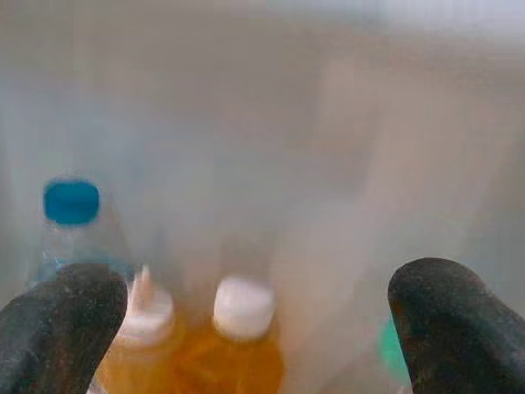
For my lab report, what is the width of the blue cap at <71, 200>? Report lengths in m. Roughly 0.030 m
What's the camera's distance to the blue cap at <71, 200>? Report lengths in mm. Roughly 243 mm
